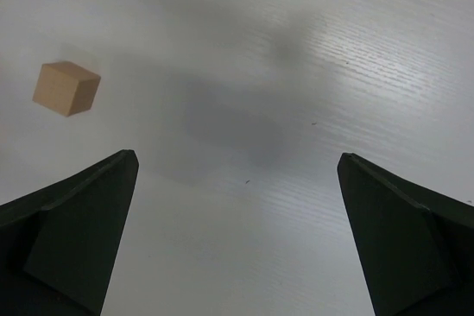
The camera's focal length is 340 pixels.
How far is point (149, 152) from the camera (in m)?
0.269
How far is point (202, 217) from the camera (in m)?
0.274
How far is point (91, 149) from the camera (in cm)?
27.6
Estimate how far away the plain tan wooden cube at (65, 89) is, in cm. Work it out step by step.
Physical size ≈ 3.8 cm
Endpoints: (58, 111), (74, 64)
Size in the image = sqrt((74 - 58)^2 + (111 - 64)^2) = 50 px
Depth = focal length * physical size / size in the image = 340 * 3.8 / 50 = 25.8 cm
